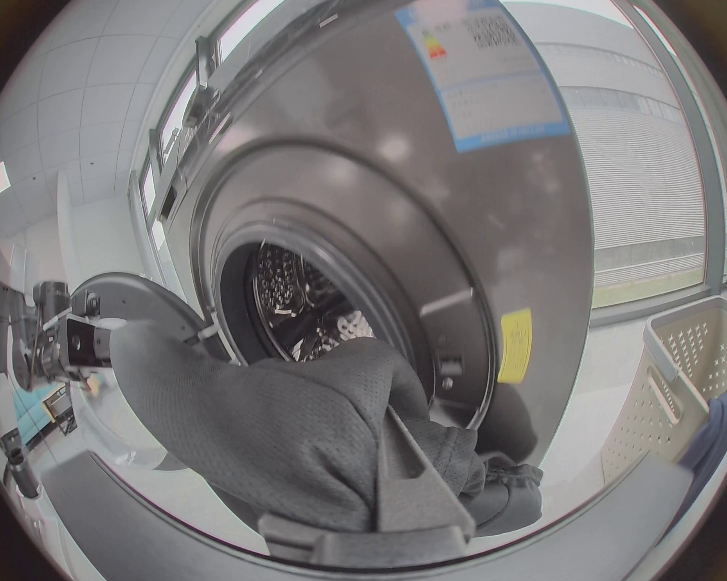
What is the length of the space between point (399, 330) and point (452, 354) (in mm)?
44

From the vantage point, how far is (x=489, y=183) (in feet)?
0.291

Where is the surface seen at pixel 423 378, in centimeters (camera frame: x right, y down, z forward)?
(5.1, 7.4, 16.0)

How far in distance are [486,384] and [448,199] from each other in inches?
5.27

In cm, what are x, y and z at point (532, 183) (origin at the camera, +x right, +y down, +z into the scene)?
(8.7, -5.6, 7.8)

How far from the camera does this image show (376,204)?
0.126 metres

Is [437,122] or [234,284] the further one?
[234,284]

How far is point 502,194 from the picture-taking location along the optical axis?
8.8cm

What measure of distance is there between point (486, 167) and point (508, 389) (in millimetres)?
149

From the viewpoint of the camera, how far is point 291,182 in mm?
150

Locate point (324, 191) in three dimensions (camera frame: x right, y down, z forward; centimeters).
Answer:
(-2.9, -7.4, 14.0)

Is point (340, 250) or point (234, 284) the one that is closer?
point (340, 250)

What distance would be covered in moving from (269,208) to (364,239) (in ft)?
0.327

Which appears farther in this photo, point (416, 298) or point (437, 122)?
point (416, 298)

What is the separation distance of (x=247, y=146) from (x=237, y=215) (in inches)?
3.11

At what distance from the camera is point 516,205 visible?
87 millimetres

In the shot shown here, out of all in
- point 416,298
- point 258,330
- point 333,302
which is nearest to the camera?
point 416,298

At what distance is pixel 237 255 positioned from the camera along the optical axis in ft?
0.792

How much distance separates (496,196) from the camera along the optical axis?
90 mm

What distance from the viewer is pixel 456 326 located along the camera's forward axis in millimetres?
131

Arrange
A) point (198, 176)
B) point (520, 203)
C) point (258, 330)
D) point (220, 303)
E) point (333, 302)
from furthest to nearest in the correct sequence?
point (333, 302) → point (258, 330) → point (220, 303) → point (198, 176) → point (520, 203)

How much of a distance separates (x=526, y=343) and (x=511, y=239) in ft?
0.221

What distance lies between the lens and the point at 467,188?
9.5 centimetres
